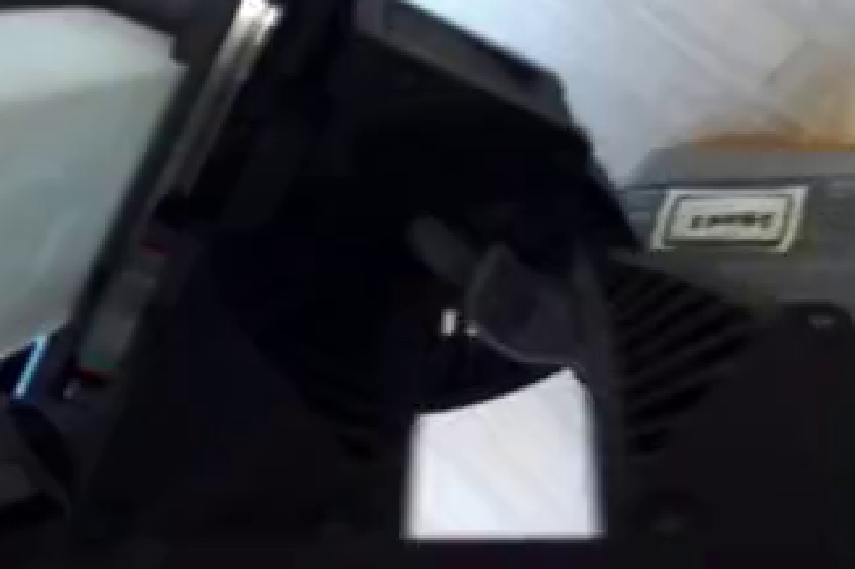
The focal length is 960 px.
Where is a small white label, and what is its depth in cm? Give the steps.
Location: (706, 218)
Edge pixels: (656, 218), (798, 218)
Size in pixels = 798 - 656 = 142 px
Physical size ≈ 3.6 cm
Distance = focal length × physical size / size in pixels = 960 × 3.6 / 142 = 24.3 cm
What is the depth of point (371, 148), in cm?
17.9
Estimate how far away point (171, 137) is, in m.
0.17
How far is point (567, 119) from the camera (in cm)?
19.4
